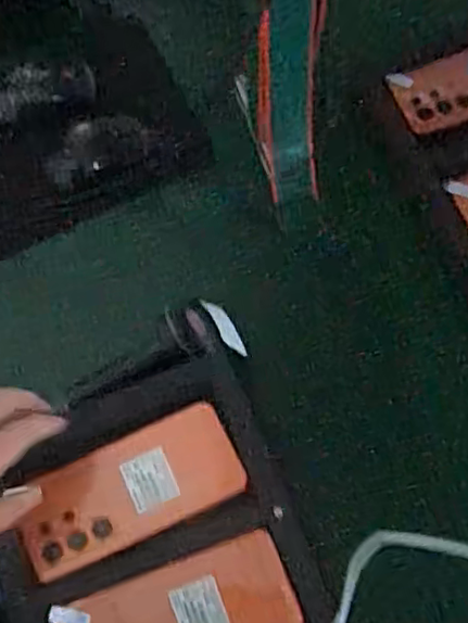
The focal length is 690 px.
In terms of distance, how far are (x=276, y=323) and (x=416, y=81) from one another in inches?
11.09

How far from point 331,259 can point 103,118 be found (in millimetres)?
265

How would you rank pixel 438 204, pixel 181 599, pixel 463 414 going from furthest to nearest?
pixel 438 204 → pixel 463 414 → pixel 181 599

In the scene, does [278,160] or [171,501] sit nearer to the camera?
[171,501]

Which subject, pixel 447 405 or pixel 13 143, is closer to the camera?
pixel 447 405

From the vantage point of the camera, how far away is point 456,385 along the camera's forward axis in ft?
1.95

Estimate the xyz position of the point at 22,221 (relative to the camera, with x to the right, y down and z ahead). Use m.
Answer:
(-0.207, -0.085, 0.686)

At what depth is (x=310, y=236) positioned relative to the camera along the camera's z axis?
66.8 cm

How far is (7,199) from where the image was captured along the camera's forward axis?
69.0 centimetres

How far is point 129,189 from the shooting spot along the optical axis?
2.275 feet

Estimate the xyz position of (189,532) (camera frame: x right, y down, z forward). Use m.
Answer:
(-0.033, 0.162, 0.485)

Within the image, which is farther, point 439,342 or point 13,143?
point 13,143

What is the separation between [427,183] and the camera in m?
0.67

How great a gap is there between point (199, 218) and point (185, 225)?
1.5 cm

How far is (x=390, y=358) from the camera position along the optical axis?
1.995 feet

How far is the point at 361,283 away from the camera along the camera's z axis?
64.7cm

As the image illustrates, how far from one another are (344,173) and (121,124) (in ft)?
0.74

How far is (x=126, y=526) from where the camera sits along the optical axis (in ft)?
1.60

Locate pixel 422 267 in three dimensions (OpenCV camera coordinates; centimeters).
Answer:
(17.3, -3.8, 64.9)

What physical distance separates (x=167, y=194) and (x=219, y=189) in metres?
0.05

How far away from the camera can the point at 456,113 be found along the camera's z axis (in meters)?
0.70

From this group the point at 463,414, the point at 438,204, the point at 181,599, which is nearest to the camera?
the point at 181,599

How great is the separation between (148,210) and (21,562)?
0.35 m
